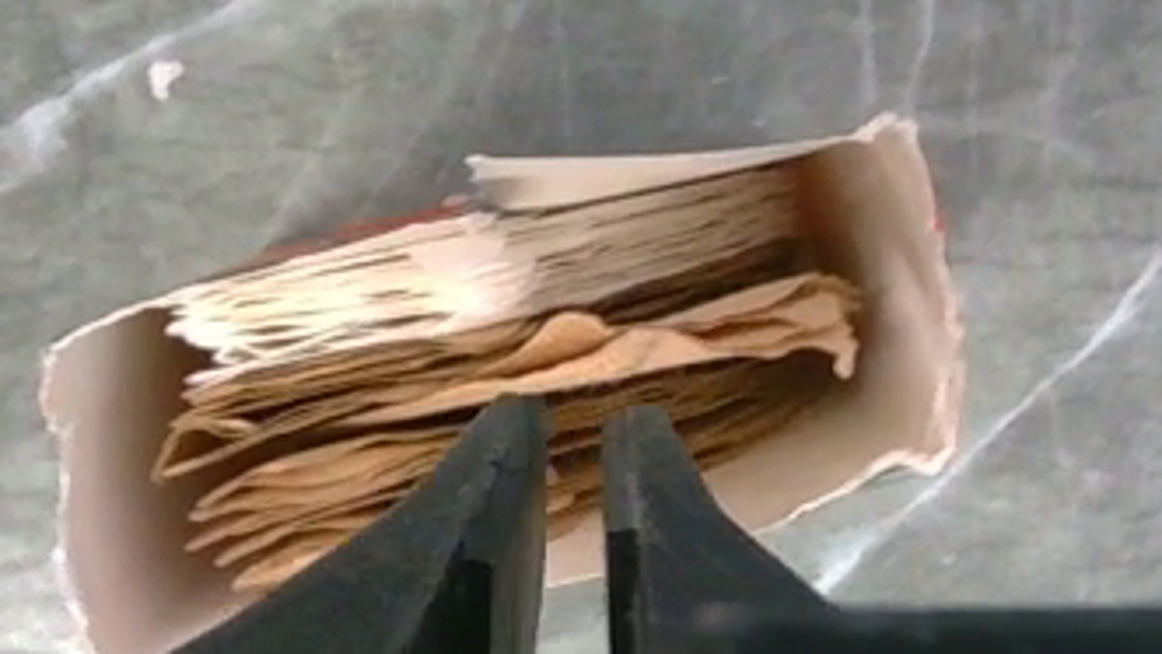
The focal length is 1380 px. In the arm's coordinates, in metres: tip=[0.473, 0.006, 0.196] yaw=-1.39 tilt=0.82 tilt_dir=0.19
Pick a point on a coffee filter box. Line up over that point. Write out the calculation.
Coffee filter box: pixel (761, 292)
Spot straight below the gripper: (612, 331)
Offset right in the picture: about 0.025 m
Offset up in the picture: about 0.007 m
Picture right, in the arm's axes = (cos(yaw), sin(yaw)) = (cos(-1.39), sin(-1.39)) = (0.180, -0.984)
Picture up, in the arm's axes = (-sin(yaw), cos(yaw)) = (0.984, 0.180)
Move = offset right * picture right + offset up * picture up = 0.025 * (0.180, -0.984) + 0.007 * (0.984, 0.180) = (0.011, -0.023) m
New position = tip + move = (0.473, 0.006) + (0.011, -0.023) = (0.484, -0.017) m
Distance to move = sqrt(0.011^2 + (-0.023)^2) = 0.025 m
Lined up already (within 0.02 m)? 0.025 >= 0.02, so no
